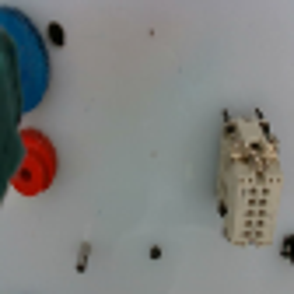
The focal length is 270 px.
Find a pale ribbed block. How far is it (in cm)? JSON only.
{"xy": [246, 180], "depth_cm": 23.9}
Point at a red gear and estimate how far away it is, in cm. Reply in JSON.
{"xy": [33, 162], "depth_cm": 32.3}
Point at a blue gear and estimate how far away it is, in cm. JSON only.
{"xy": [26, 68], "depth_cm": 30.6}
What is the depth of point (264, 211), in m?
0.25
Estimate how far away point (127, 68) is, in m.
0.29
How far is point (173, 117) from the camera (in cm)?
30.8
